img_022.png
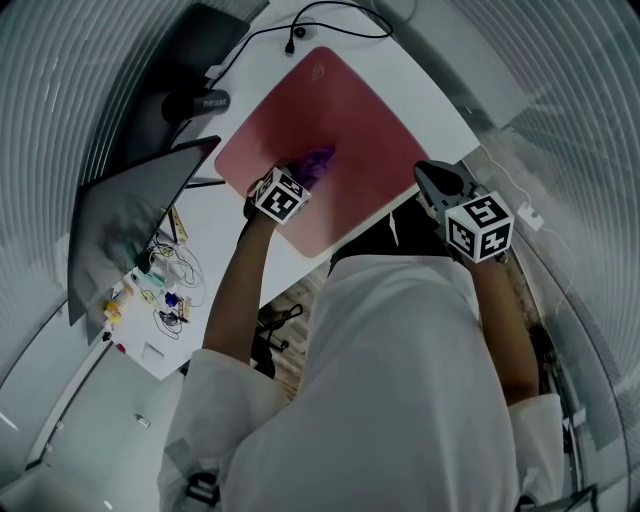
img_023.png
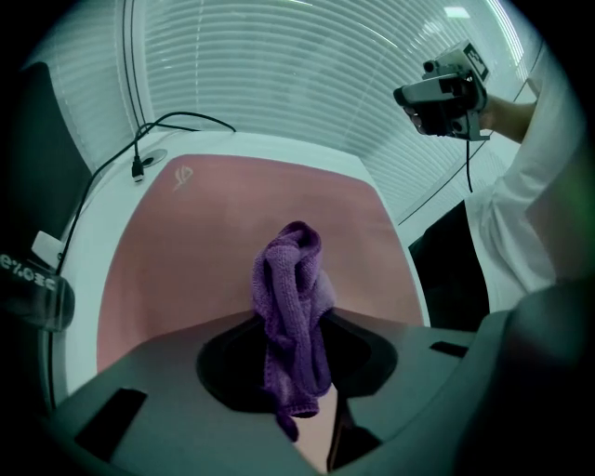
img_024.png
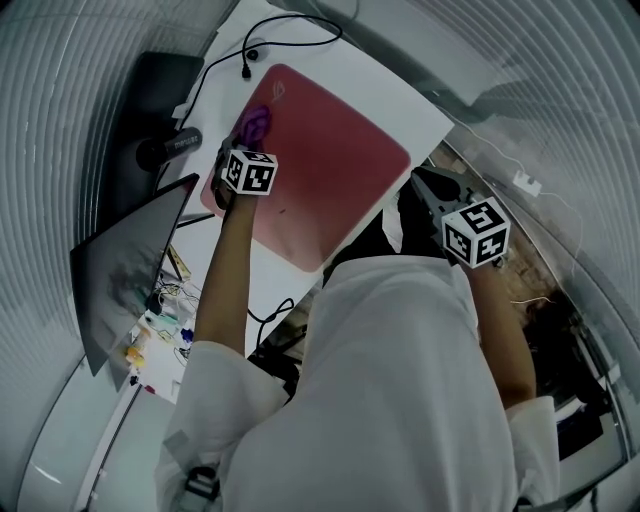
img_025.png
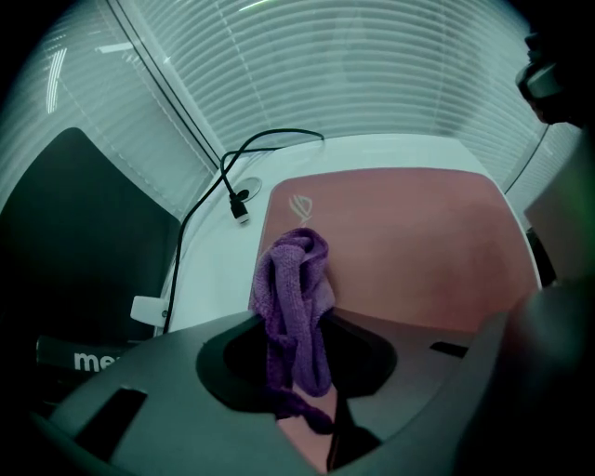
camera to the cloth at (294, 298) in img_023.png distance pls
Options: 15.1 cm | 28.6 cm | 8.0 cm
8.0 cm

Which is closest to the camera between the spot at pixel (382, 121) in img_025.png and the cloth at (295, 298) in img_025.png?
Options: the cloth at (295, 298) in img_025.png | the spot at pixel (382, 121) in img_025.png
the cloth at (295, 298) in img_025.png

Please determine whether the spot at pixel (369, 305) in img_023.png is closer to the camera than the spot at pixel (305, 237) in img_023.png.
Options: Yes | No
No

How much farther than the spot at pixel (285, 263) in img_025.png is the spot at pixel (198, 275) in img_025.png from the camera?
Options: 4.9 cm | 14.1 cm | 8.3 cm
8.3 cm

